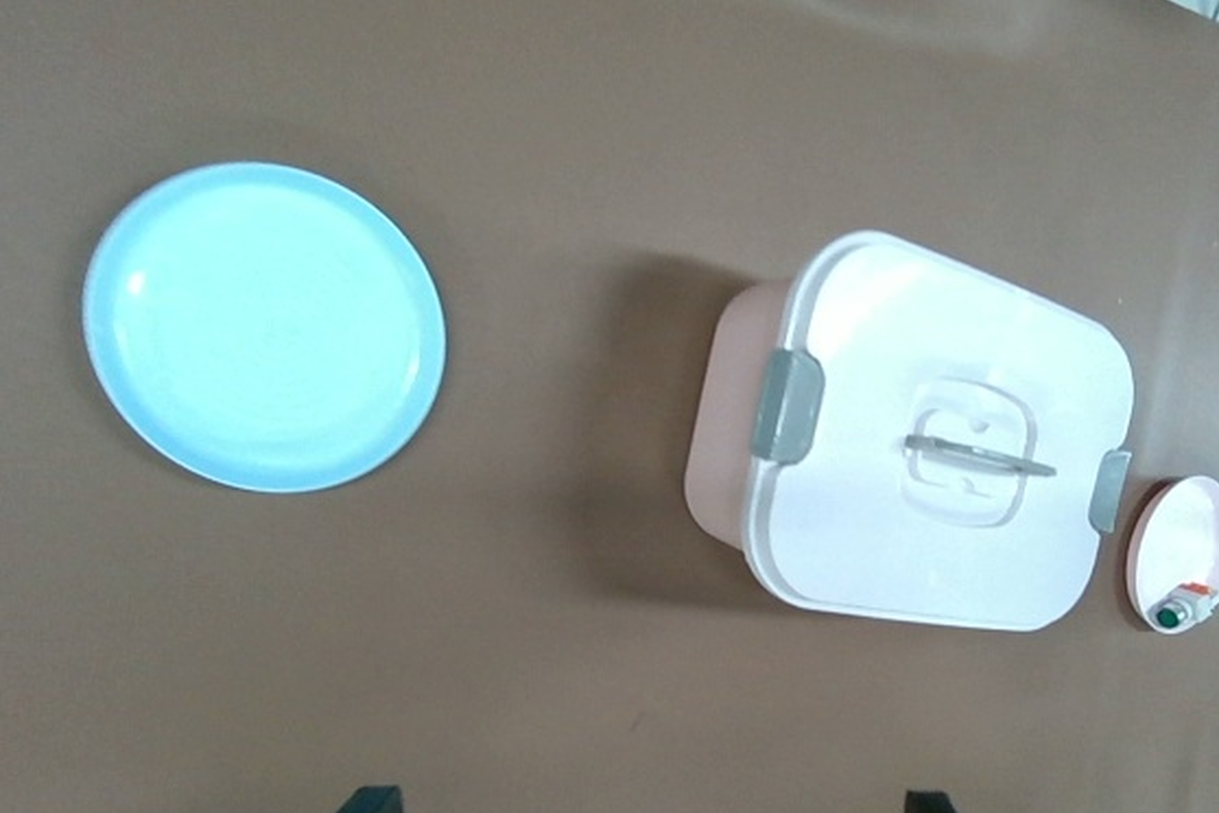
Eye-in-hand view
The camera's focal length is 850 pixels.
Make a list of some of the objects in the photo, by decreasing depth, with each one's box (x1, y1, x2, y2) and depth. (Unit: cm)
- white plastic object: [686, 232, 1134, 629], 54.2 cm
- light blue plate: [83, 164, 446, 492], 49.4 cm

